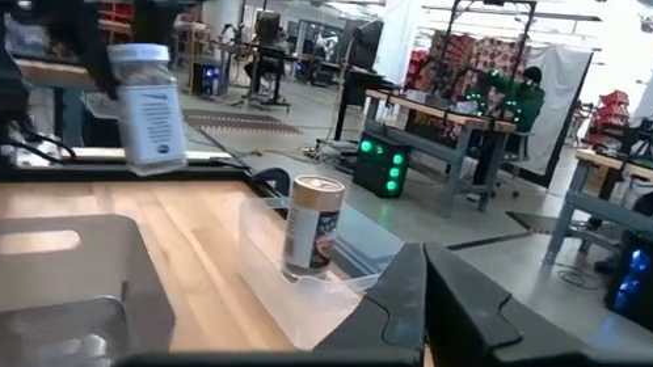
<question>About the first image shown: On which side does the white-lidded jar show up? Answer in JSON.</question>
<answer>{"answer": "left"}</answer>
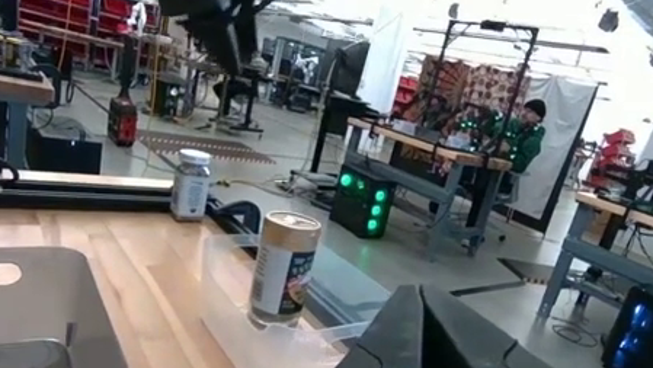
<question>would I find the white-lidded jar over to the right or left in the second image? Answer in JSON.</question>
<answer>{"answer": "left"}</answer>
